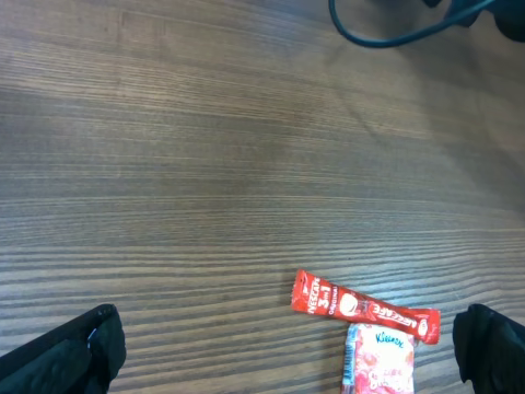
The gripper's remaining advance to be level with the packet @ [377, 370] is 5 in.
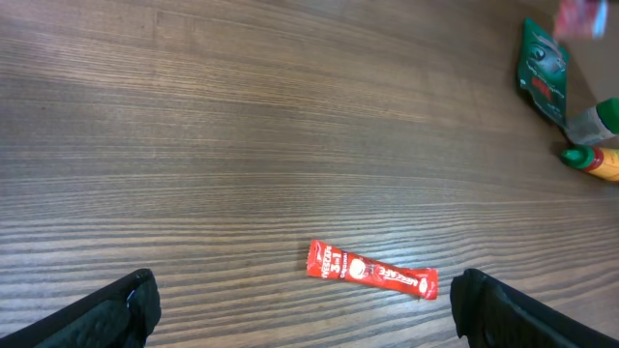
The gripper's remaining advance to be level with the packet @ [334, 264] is 6 in.
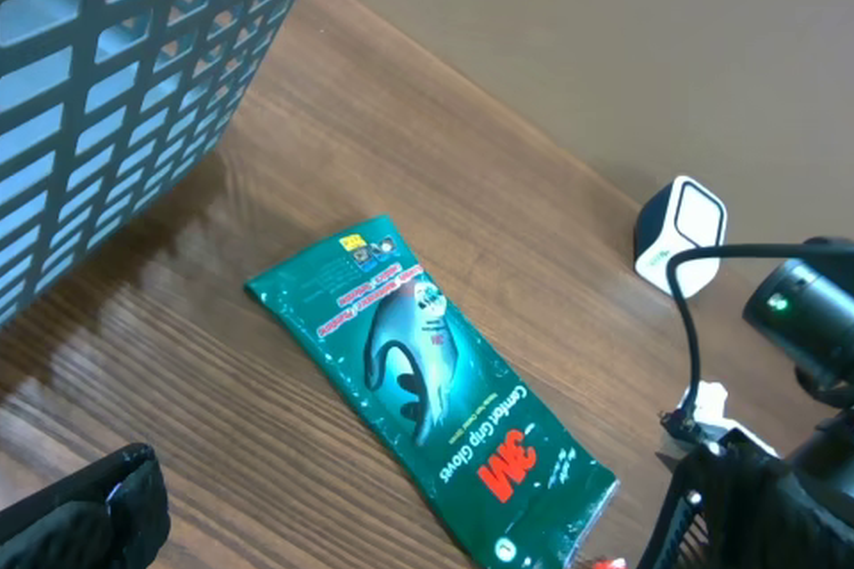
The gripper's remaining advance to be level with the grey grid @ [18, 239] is 6 in.
